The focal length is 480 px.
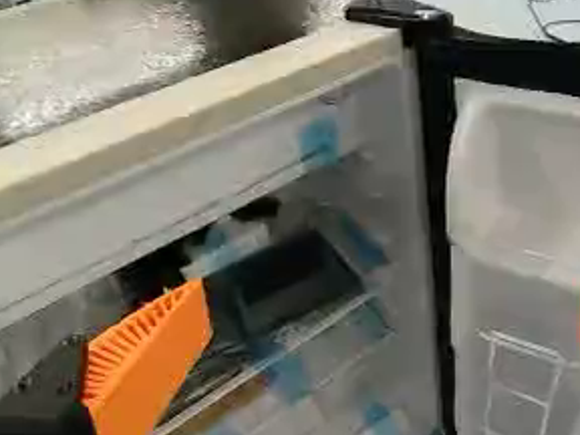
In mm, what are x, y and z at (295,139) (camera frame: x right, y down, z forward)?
(7, -79, 493)

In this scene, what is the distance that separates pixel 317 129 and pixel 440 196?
5.69 inches

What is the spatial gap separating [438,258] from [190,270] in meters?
0.39

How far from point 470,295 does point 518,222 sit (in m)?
0.10

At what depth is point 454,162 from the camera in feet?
1.24

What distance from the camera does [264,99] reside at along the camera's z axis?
36.1 centimetres

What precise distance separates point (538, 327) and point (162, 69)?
39.8 cm

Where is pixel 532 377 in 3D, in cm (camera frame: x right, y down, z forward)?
(25.5, 17.2, 47.8)

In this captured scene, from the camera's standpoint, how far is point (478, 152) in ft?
1.21

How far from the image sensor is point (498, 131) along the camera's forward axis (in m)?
0.36

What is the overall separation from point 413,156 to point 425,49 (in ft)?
0.31

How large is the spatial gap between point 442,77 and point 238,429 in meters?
0.58

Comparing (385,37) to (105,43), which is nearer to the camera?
(385,37)

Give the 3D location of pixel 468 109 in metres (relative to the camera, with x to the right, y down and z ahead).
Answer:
(0.141, -0.086, 0.360)

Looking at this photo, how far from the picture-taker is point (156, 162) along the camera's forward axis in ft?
1.14

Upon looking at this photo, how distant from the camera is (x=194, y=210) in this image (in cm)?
47.8

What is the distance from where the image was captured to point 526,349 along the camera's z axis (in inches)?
17.64

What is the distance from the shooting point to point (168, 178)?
438 mm

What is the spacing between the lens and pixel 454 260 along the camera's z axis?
44.6cm
